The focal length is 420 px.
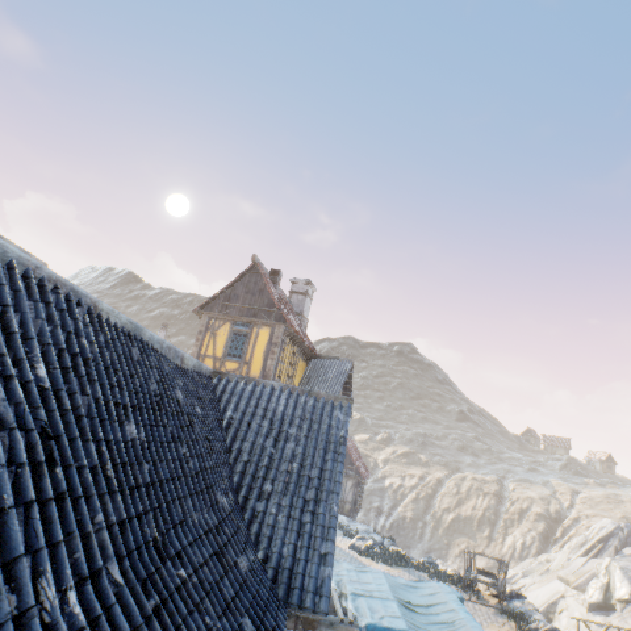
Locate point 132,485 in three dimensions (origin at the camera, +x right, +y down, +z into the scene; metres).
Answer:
(-1.53, 1.41, 3.67)

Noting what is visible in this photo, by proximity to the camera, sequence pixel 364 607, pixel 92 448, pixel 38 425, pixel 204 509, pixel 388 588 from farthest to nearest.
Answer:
1. pixel 388 588
2. pixel 364 607
3. pixel 204 509
4. pixel 92 448
5. pixel 38 425

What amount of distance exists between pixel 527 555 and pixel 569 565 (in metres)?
9.54

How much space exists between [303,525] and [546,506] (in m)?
70.2

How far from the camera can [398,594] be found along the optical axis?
838cm

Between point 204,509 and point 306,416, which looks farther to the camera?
point 306,416

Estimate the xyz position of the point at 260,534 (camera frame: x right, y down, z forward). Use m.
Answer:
(-0.81, 3.29, 6.63)

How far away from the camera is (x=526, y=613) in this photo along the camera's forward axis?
19.3 m

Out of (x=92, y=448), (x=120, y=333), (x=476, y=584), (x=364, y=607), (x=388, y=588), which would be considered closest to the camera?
(x=92, y=448)

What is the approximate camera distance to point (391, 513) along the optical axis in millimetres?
61600

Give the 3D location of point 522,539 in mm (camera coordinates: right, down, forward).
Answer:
(26635, 28646, 55177)

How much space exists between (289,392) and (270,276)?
1361cm

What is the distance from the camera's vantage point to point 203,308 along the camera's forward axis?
20.5 metres

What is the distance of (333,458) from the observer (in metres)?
7.83

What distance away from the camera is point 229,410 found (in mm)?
8427

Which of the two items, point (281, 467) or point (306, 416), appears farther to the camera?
point (306, 416)

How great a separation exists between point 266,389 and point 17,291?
20.3ft

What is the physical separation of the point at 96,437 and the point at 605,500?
81.9m

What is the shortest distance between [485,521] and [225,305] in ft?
186

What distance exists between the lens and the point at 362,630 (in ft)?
21.7

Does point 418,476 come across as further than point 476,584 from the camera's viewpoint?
Yes

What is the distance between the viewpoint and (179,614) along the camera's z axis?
3.35 m

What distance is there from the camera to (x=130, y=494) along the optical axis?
3.62m
